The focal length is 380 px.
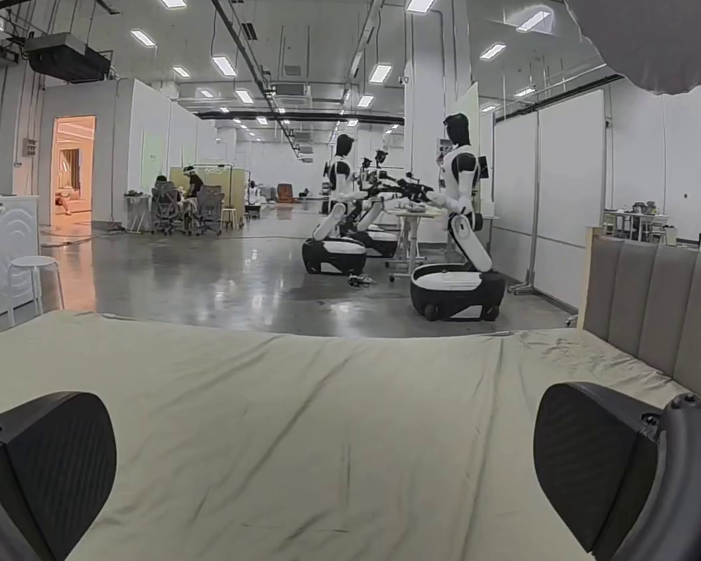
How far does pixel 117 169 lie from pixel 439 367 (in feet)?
24.915

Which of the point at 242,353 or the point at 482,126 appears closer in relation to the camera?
the point at 242,353

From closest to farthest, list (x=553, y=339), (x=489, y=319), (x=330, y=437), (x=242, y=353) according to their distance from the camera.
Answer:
(x=330, y=437) → (x=242, y=353) → (x=553, y=339) → (x=489, y=319)

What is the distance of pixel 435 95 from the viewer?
19.553 ft

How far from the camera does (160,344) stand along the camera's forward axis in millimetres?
1030

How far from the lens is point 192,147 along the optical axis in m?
7.800

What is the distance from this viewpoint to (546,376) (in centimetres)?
94.3

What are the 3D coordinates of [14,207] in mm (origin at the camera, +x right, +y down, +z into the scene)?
(-2439, -413, 1981)

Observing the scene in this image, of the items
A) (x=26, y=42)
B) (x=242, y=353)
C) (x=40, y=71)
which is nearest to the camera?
(x=242, y=353)

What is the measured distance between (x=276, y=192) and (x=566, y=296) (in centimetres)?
665.3

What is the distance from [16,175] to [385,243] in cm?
723.0

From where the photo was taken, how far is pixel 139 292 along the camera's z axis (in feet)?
10.636

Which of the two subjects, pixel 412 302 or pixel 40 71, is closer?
pixel 412 302

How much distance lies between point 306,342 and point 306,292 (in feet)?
8.301

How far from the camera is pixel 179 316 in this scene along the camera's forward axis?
277.2 centimetres

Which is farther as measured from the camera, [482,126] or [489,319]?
[482,126]

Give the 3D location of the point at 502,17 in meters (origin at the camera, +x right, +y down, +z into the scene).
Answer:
(3.361, -5.328, 6.216)

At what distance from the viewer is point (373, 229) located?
5815mm

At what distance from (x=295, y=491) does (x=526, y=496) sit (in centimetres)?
36.9

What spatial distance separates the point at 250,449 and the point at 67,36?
23.903 feet

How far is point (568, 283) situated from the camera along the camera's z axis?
2984 mm

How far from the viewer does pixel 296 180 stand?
321.25 inches

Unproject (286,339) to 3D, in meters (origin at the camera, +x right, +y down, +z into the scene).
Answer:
(-0.200, 0.190, 1.180)
